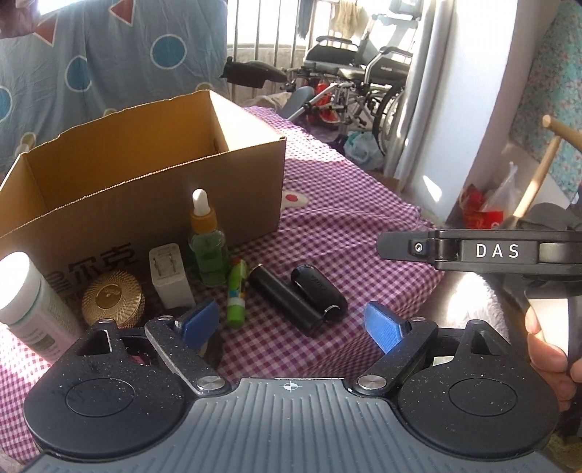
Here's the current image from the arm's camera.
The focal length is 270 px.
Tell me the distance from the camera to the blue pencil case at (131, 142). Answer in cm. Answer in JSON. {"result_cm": null}
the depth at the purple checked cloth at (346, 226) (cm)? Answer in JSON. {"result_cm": 31.3}
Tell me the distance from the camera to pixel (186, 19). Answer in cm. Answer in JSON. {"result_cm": 102.9}
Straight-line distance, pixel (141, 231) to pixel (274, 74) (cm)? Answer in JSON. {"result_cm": 117.1}
